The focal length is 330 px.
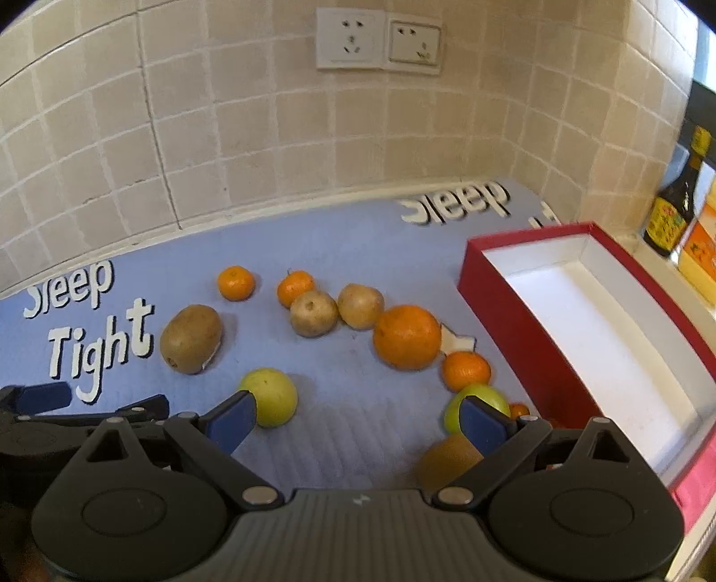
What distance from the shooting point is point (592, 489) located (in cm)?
4.8

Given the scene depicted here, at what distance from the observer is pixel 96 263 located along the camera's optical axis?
348 mm

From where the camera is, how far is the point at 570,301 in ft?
1.155

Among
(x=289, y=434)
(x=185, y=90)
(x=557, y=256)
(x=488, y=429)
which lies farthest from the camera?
(x=557, y=256)

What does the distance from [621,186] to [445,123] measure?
292mm

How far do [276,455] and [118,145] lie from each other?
0.393m

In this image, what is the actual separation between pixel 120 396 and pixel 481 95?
0.606 metres

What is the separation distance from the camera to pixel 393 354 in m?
0.273

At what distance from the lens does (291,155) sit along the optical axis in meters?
0.397

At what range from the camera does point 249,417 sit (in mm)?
120

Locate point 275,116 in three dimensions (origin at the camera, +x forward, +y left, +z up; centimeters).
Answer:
(35.1, 10.2, 24.8)

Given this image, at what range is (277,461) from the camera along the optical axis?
0.755ft

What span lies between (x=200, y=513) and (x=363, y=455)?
20.4 centimetres

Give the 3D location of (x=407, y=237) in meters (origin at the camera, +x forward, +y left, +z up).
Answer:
(0.422, -0.064, 0.102)

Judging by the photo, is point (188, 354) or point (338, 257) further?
point (338, 257)

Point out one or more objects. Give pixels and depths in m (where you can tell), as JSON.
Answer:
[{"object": "red box", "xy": [533, 353], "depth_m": 0.257}, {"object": "orange-labelled bottle", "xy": [702, 243]}, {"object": "dark sauce bottle", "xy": [676, 203]}, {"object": "blue mat", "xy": [359, 250], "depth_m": 0.402}, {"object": "big kiwi", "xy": [190, 338], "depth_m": 0.260}]

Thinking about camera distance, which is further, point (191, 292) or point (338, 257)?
point (338, 257)

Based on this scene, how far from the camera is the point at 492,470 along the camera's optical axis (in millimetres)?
63
